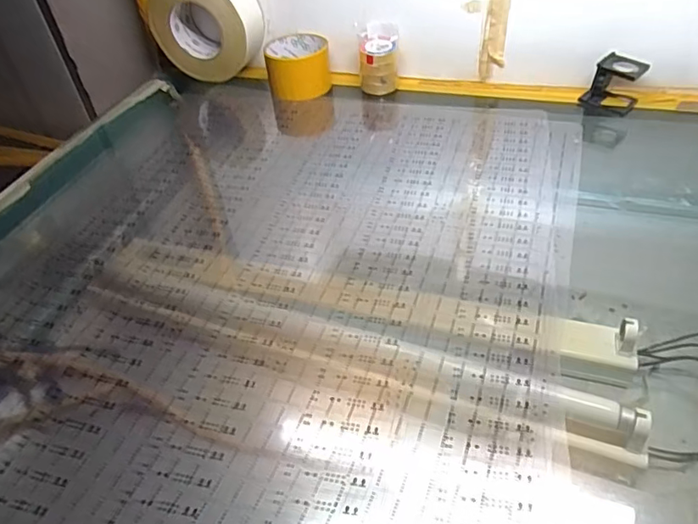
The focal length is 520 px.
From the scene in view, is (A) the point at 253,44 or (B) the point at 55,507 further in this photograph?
(A) the point at 253,44

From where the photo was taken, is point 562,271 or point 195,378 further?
point 562,271

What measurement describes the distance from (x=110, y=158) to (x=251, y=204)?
296 mm

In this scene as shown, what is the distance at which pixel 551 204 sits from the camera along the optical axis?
0.485m

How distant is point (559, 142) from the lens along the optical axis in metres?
0.559

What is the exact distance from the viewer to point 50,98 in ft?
3.663

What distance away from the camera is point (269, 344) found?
1.284ft

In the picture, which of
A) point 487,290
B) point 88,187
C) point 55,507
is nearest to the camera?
point 55,507

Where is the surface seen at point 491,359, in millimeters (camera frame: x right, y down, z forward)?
(101, 68, 368)

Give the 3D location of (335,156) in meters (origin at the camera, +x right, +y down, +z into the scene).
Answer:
(-0.015, -0.116, 0.567)

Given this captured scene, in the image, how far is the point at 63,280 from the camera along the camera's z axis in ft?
1.493

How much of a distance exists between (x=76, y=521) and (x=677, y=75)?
0.708m

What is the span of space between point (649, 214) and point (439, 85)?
33.9cm

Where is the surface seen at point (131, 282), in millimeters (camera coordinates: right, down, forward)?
(-188, 18, 446)

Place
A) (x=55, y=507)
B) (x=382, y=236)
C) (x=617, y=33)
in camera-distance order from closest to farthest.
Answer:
(x=55, y=507) → (x=382, y=236) → (x=617, y=33)

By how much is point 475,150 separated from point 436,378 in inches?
11.59

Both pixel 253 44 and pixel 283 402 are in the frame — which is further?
pixel 253 44

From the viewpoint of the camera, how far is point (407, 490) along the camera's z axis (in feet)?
0.975

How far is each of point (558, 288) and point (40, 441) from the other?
0.390 meters

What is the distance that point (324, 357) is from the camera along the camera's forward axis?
0.380 meters

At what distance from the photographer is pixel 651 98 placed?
0.613m

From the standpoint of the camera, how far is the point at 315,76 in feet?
2.179

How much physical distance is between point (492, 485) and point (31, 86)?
3.857 ft
